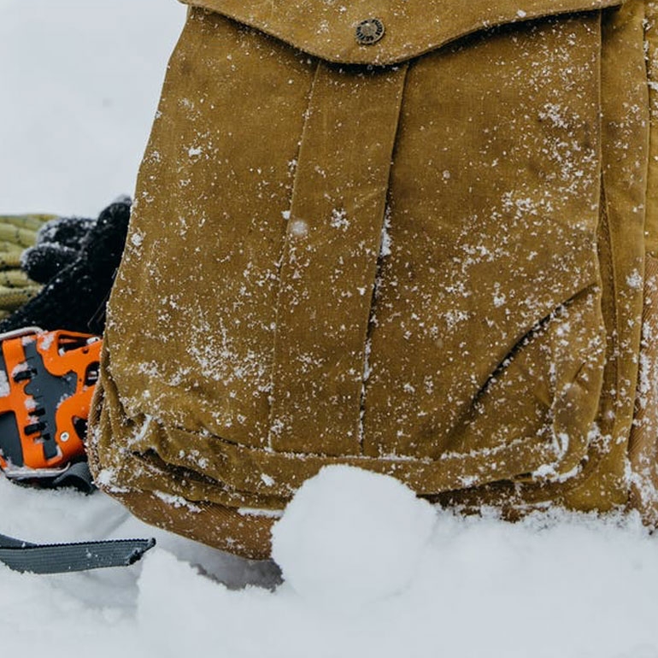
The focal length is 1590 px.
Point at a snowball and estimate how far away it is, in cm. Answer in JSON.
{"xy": [351, 537], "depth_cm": 75.1}
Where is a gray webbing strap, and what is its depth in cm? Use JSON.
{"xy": [22, 549], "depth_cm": 82.8}
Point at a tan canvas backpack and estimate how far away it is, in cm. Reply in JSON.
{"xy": [472, 155], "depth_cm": 80.9}
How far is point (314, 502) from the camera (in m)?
0.773
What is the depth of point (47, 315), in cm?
101.6
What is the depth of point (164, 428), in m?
0.828
